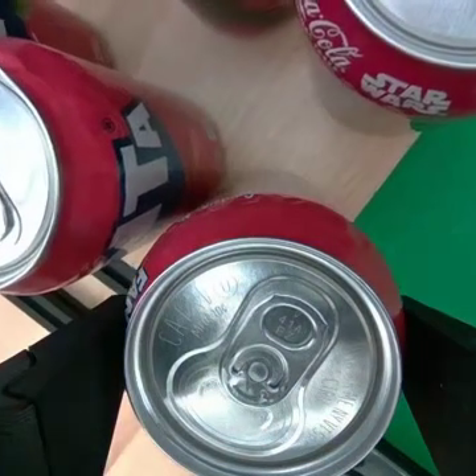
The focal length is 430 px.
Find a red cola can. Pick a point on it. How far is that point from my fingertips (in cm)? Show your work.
Where the fingertips would meet: at (260, 318), depth ≈ 11.0 cm
Red cola can: at (29, 158), depth ≈ 8.9 cm
Ahead = object depth - fingertip depth = 8.9 - 11.0 = -2.1 cm
Right of the fingertips ≈ -5.0 cm
Down from the fingertips ≈ -3.7 cm
Straight-line distance = √(ahead² + right² + down²) = √((-2.1)² + (-5.0)² + (-3.7)²) = 6.6 cm
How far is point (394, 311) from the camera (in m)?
0.083
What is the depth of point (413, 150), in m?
0.226
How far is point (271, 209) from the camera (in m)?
0.090
